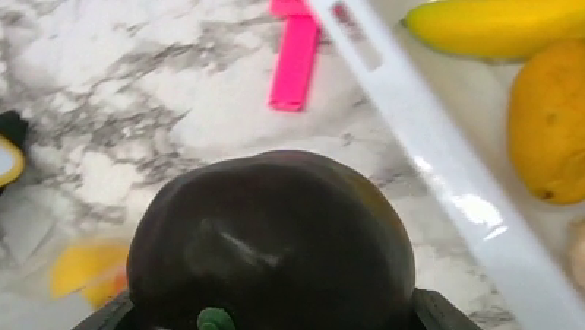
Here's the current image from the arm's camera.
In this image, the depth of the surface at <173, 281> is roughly 11.1 centimetres.
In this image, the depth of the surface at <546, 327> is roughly 21.8 centimetres.
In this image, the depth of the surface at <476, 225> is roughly 23.7 centimetres.
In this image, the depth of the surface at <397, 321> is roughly 11.7 centimetres.
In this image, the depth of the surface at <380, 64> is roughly 26.9 centimetres.
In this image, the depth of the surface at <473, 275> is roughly 37.3 centimetres.
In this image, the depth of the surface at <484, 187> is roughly 23.8 centimetres.
